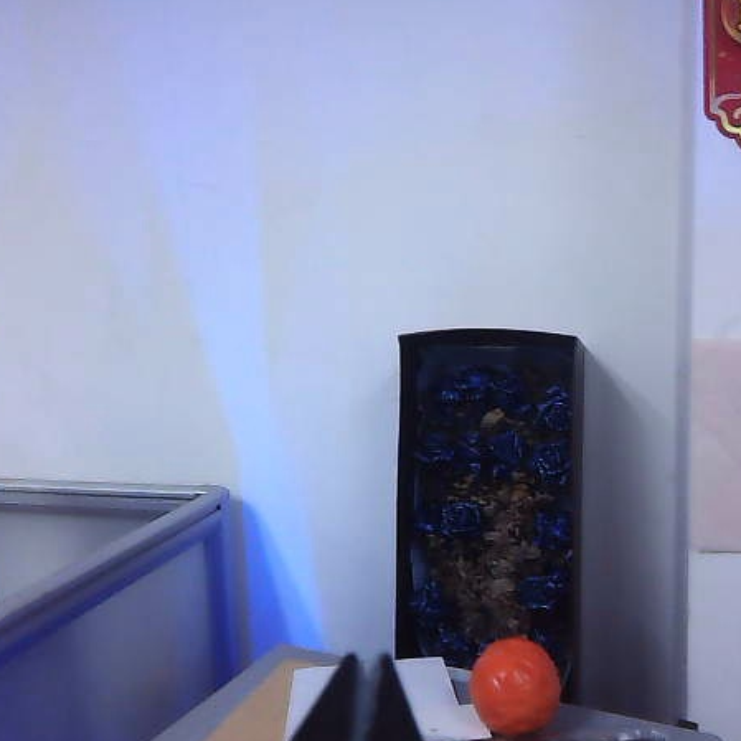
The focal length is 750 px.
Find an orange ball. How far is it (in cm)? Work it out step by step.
Position in the image: (514, 674)
Edges: (473, 696), (558, 675)
Size in pixels = sqrt((558 - 473)^2 + (696 - 675)^2) = 88 px
Physical size ≈ 7.3 cm
Depth = focal length * physical size / size in pixels = 750 * 7.3 / 88 = 62.2 cm
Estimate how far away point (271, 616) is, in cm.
110.6
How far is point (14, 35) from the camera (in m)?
1.10
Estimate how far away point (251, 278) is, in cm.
105.2
